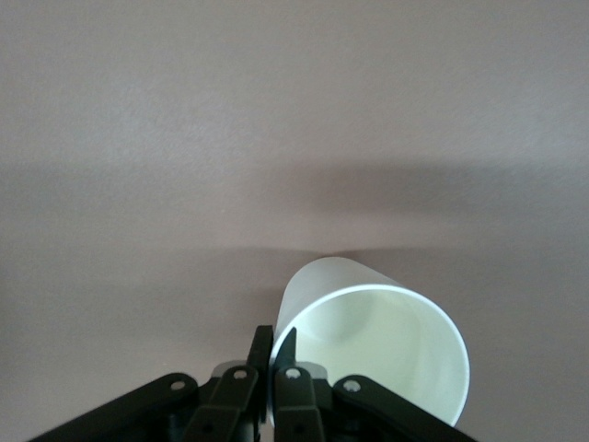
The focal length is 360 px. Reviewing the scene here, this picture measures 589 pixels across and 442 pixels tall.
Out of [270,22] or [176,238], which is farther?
[176,238]

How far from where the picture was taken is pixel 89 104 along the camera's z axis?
8.28 inches

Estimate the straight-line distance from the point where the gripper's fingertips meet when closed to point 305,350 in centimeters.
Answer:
4.8

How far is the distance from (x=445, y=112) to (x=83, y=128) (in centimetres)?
21.6

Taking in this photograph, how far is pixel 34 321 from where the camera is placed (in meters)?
0.23

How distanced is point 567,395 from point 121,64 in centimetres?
35.1

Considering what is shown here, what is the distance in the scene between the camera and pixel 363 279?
15.4cm

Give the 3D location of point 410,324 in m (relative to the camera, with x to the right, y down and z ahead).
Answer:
(0.059, 0.052, 0.186)

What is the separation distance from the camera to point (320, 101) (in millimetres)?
207

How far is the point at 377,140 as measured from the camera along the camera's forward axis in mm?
210

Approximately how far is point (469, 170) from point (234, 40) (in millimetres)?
158

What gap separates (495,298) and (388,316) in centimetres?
7.8

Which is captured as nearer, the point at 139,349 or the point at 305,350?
the point at 305,350

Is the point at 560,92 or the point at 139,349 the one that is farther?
the point at 139,349

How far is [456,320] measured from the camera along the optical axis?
228 mm

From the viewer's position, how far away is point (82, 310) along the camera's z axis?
0.23 metres

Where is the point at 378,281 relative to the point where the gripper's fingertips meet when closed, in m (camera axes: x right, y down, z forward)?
(0.044, -0.039, -0.014)

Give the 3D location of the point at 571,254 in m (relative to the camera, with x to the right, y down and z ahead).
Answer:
(0.171, 0.018, 0.220)

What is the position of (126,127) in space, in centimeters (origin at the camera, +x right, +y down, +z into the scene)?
(-10.2, -5.8, 21.2)

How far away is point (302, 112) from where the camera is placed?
0.21m

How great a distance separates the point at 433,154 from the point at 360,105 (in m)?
0.05

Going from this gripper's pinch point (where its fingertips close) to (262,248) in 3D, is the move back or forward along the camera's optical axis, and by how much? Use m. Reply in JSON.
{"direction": "forward", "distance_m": 0.059}

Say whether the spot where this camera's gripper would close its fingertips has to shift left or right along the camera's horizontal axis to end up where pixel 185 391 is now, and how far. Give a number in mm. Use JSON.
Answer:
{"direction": "left", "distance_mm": 24}

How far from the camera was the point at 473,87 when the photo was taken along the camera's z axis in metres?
0.20

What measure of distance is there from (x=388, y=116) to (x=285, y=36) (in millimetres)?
75
